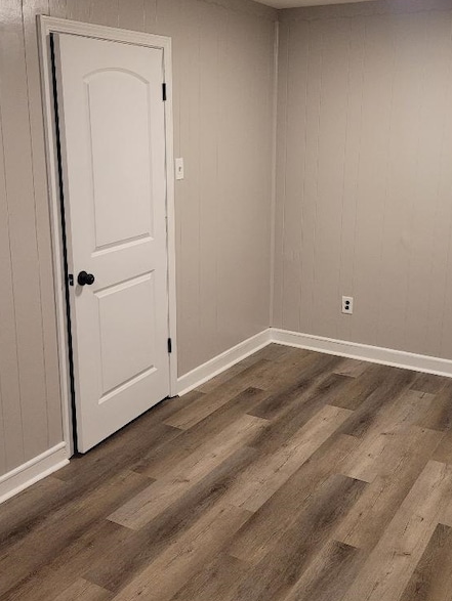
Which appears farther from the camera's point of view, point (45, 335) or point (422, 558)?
point (45, 335)

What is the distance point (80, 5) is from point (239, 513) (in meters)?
2.37

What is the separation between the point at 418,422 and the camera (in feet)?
12.0

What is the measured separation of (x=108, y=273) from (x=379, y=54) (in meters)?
2.29

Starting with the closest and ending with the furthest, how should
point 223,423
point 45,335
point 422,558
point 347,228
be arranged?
point 422,558 < point 45,335 < point 223,423 < point 347,228

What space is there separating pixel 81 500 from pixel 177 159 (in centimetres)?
189

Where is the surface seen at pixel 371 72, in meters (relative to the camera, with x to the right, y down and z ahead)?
(0.95, -1.49, 4.11)

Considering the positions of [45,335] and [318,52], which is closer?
[45,335]

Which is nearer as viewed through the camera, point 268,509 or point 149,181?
point 268,509

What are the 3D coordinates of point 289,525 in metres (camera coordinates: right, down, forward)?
(0.27, 0.95, 2.77)

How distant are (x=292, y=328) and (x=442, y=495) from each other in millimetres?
2106

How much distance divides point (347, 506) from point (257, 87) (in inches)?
109

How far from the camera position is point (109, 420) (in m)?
3.46

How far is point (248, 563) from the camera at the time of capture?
254cm

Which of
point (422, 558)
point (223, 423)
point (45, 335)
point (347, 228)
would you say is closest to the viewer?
point (422, 558)

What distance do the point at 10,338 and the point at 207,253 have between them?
61.8 inches

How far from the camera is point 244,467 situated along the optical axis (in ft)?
10.6

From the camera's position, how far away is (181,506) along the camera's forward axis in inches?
115

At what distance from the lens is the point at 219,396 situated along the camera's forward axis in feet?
13.2

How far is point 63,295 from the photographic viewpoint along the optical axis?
10.1 feet

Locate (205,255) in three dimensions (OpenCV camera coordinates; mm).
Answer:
(-129, -288, 4086)

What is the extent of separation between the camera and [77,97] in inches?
114

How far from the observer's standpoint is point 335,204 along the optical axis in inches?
176
